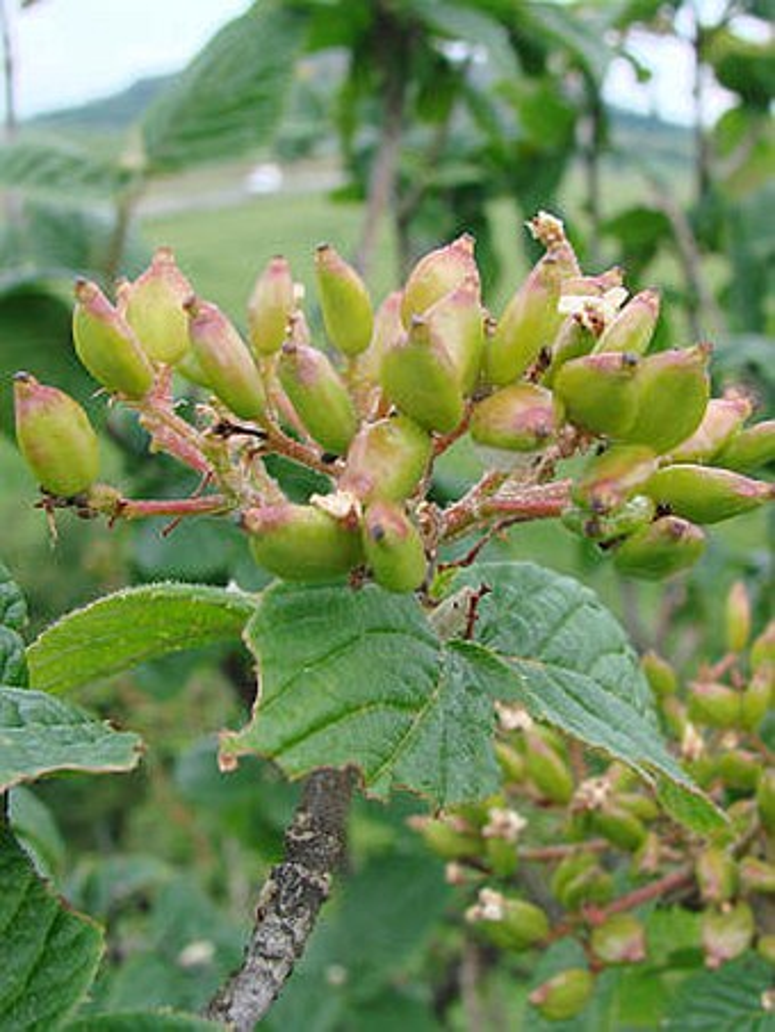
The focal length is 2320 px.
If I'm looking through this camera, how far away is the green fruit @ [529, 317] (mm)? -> 150
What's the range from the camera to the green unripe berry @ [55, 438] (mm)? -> 149
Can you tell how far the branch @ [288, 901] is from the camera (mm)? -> 142
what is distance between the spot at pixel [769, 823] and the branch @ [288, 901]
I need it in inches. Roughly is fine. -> 2
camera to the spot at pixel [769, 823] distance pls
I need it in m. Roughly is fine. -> 0.18
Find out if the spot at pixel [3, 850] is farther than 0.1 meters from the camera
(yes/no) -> yes
